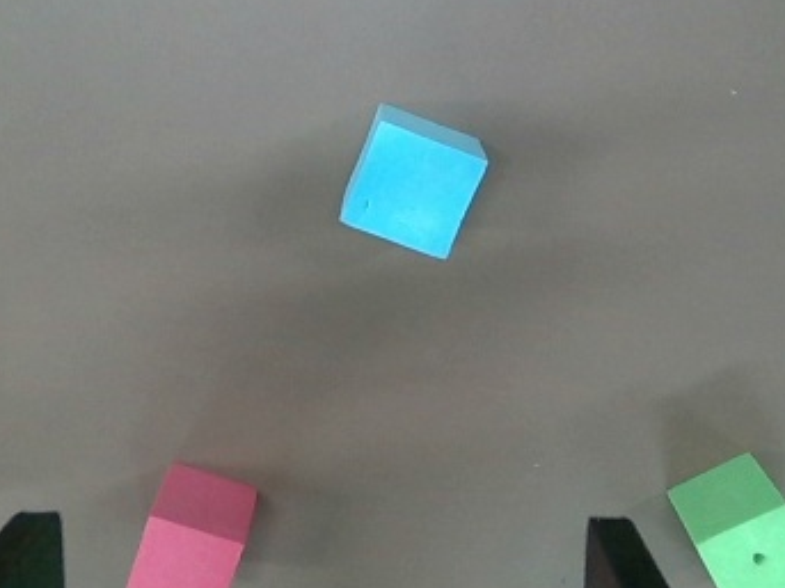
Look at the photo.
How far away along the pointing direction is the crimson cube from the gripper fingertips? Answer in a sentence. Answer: The forward offset of the crimson cube from the gripper's fingertips along the tool axis is 34.8 centimetres.
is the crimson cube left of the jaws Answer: yes
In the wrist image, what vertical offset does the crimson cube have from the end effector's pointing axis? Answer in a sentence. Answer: For the arm to point straight at the crimson cube, its up/down shift in the gripper's own frame is 17.1 centimetres down.
